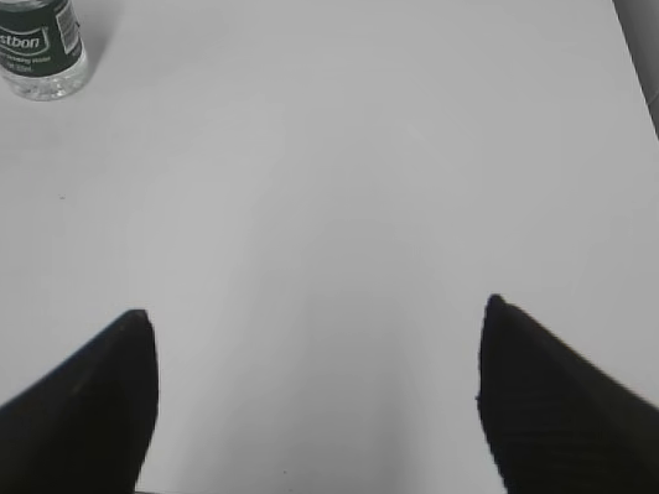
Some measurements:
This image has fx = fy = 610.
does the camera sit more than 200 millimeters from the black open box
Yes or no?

No black open box visible.

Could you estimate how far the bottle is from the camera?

401 millimeters.

